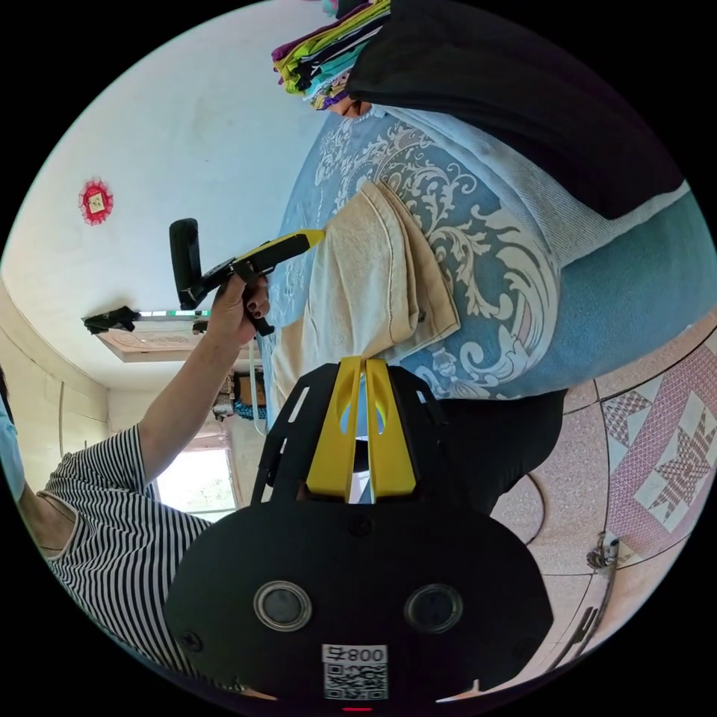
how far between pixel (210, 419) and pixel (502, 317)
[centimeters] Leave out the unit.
335.8
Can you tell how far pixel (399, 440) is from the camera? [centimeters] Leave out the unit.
7.4
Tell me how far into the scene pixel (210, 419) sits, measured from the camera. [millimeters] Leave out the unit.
2533
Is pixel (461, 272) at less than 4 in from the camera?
no
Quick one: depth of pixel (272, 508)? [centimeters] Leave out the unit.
4.7
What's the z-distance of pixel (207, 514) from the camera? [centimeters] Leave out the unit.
225.5
